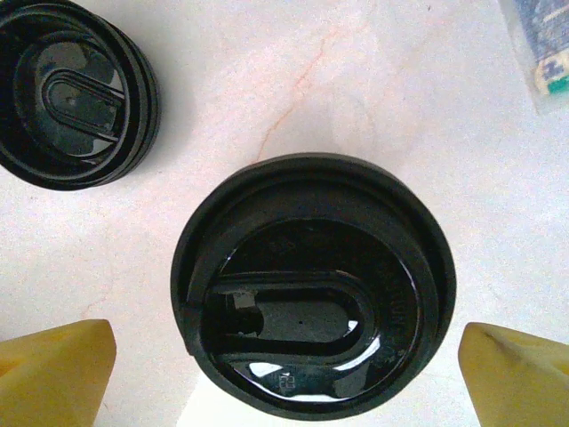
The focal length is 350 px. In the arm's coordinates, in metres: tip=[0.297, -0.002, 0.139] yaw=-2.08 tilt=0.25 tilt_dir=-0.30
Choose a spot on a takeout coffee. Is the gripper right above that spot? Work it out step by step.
Takeout coffee: pixel (311, 285)
Going straight down, the gripper lands at: (288, 329)
Offset right in the picture ≈ 0.006 m
Offset up in the picture ≈ 0.015 m
Picture right, in the arm's axes = (cos(yaw), sin(yaw)) = (cos(-2.08), sin(-2.08)) = (-0.487, -0.873)
Picture up, in the arm's axes = (-sin(yaw), cos(yaw)) = (0.873, -0.487)
Move = offset right × picture right + offset up × picture up = 0.006 × (-0.487, -0.873) + 0.015 × (0.873, -0.487) = (0.010, -0.013) m
Target = tip + move = (0.297, -0.002) + (0.010, -0.013) = (0.307, -0.015) m
Length of the move = √(0.010² + (-0.013)²) = 0.016 m
Lined up (within 0.02 m)? 0.016 < 0.02, so yes
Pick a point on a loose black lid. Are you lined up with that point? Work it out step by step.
Loose black lid: pixel (76, 93)
Going straight down, the gripper lands at: (288, 329)
Offset right in the picture ≈ -0.117 m
Offset up in the picture ≈ 0.074 m
Picture right, in the arm's axes = (cos(yaw), sin(yaw)) = (cos(-2.08), sin(-2.08)) = (-0.487, -0.873)
Picture up, in the arm's axes = (-sin(yaw), cos(yaw)) = (0.873, -0.487)
Move = offset right × picture right + offset up × picture up = -0.117 × (-0.487, -0.873) + 0.074 × (0.873, -0.487) = (0.122, 0.066) m
Target = tip + move = (0.297, -0.002) + (0.122, 0.066) = (0.419, 0.064) m
Length of the move = √(0.122² + 0.066²) = 0.139 m
Lined up (within 0.02 m)? 0.139 ≥ 0.02, so no
